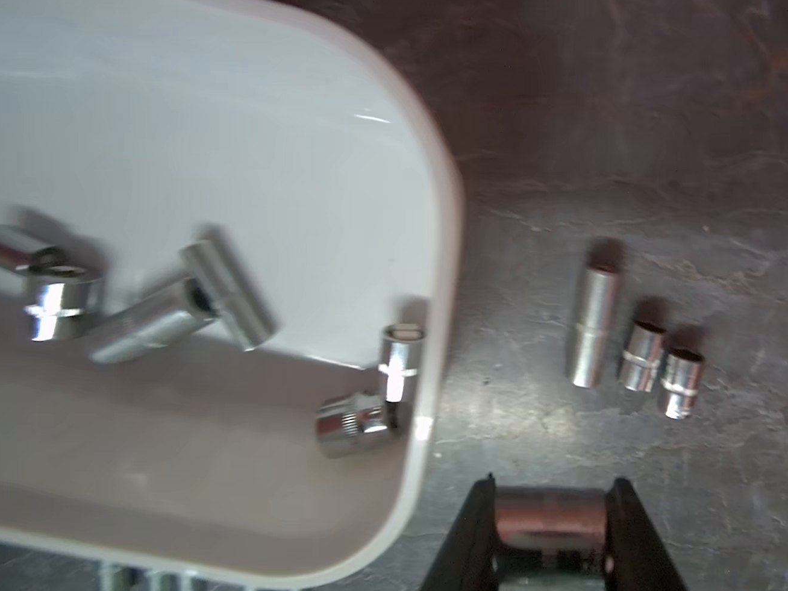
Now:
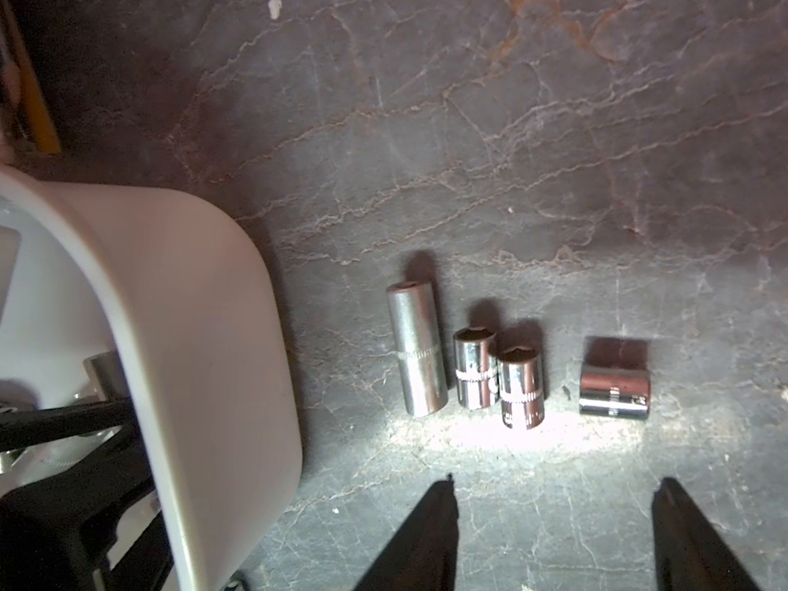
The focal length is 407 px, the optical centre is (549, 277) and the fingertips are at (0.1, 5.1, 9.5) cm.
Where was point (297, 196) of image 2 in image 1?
[510, 153]
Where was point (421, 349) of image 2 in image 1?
[601, 327]
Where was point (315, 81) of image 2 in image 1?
[568, 55]
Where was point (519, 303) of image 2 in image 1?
[683, 308]
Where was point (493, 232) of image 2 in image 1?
[683, 242]
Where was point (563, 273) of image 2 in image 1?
[730, 293]
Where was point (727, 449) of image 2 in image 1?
out of view
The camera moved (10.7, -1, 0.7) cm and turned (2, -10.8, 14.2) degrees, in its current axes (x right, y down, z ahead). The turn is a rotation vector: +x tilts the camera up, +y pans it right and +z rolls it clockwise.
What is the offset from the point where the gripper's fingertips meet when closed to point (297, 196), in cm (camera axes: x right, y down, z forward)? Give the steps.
Same point in image 1: (510, 153)
Lens distortion: small
Corrected for the turn = (510, 153) rotated by (-2, 10.8, -14.2) degrees = (559, 173)
Disparity in x = 559 − 297 = 262 px
Pixels from centre = 559 − 549 = 10 px
Depth = (focal length × move right − pixels from centre × move ahead) / disparity = (407 × 10.7 − 10 × 0.7) / 262 = (4354.9 − 7) / 262 = 4347.9 / 262 = 16.6 cm
Right of the camera ≈ -10.3 cm
Down from the camera ≈ -3.1 cm
Offset = (right, down, depth) − fingertips = (-10.3, -3.1, 16.6) − (0.1, 5.1, 9.5) = (-10.4, -8.2, 7.1) cm
Between the fingers? no
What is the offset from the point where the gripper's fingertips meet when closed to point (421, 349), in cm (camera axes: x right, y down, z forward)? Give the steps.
Same point in image 1: (601, 327)
Lens distortion: small
Corrected for the turn = (601, 327) rotated by (-2, 10.8, -14.2) degrees = (695, 319)
Disparity in x = 695 − 421 = 274 px
Pixels from centre = 695 − 549 = 146 px
Depth = (focal length × move right − pixels from centre × move ahead) / disparity = (407 × 10.7 − 146 × 0.7) / 274 = (4354.9 − 102.2) / 274 = 4252.7 / 274 = 15.5 cm
Right of the camera = (x − centre x) × depth / focal length = (421 − 549) × 15.5 / 407 = -4.9 cm
Down from the camera = (y − centre y) × depth / focal length = (349 − 277) × 15.5 / 407 = 2.7 cm
Offset = (right, down, depth) − fingertips = (-4.9, 2.7, 15.5) − (0.1, 5.1, 9.5) = (-5.0, -2.4, 6.0) cm
Between the fingers? no
